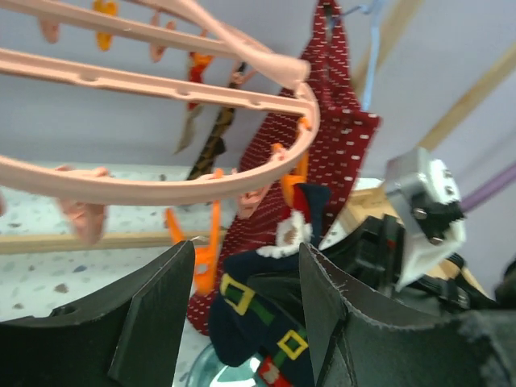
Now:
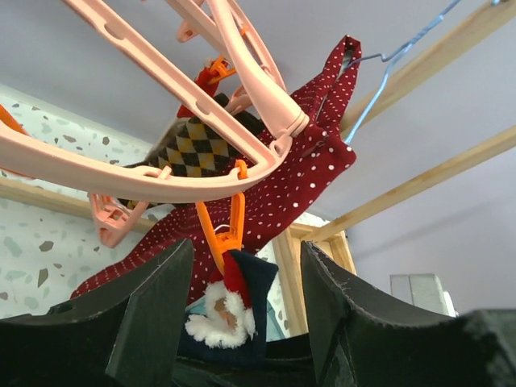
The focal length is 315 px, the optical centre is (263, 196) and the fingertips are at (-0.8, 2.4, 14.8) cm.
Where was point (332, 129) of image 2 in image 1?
[347, 95]
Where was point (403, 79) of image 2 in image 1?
[394, 21]
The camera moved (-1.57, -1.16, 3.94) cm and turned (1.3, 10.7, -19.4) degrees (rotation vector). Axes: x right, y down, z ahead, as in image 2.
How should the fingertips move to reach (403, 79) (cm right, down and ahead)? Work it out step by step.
In image 1: (394, 21)
Lens distortion: small
Without the rotation = (394, 21) rotated by (-1.3, -10.7, 19.4) degrees = (374, 81)
Shift in x = 374 − 403 = -29 px
Pixels from centre = 374 − 263 = 111 px
Depth = (focal length × move right − pixels from centre × move ahead) / shift = (315 × (-1.57) − 111 × 3.94) / (-29) = (-494.55 − 437.34) / (-29) = -931.89 / (-29) = 32.1 cm
Right of the camera ≈ 14.5 cm
Down from the camera ≈ -12.0 cm
From the fingertips = (right, down, depth) − fingertips = (14.5, -12.0, 32.1) − (-0.8, 2.4, 14.8) = (15.3, -14.4, 17.3) cm
Between the fingers? no
